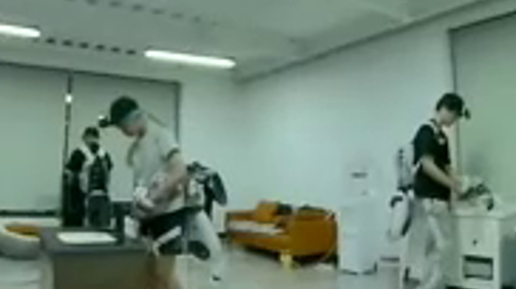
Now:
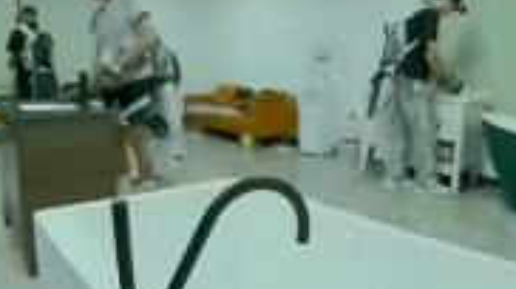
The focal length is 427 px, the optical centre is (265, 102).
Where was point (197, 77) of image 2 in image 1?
[238, 194]
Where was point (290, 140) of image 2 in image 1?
[330, 258]
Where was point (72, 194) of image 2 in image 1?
out of view
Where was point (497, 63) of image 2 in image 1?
out of view
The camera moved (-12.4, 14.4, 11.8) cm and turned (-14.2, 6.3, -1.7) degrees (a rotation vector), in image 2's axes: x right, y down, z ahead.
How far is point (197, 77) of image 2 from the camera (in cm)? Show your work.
In image 1: (238, 194)
Lens distortion: small
Corrected for the turn = (238, 194) rotated by (14.2, -6.3, 1.7) degrees = (190, 86)
Parallax in y = 86 − 77 = 9 px, too small to triangulate
Estimated depth ≈ 627.5 cm
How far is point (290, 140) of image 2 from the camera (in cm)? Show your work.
In image 1: (330, 258)
Lens distortion: too large to triangulate
Estimated depth ≈ 506.6 cm
